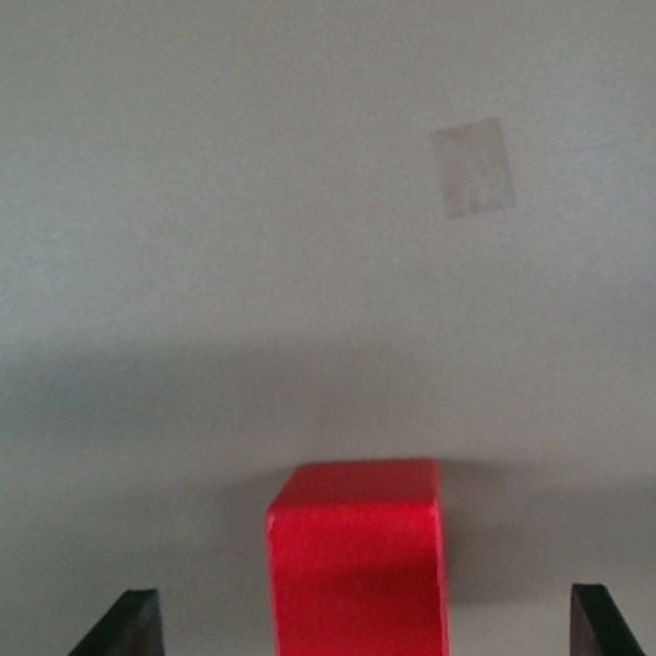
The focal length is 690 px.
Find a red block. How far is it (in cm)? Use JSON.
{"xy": [355, 537], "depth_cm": 19.2}
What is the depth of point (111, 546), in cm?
23.7
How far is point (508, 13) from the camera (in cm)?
22.0
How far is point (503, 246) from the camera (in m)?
0.23
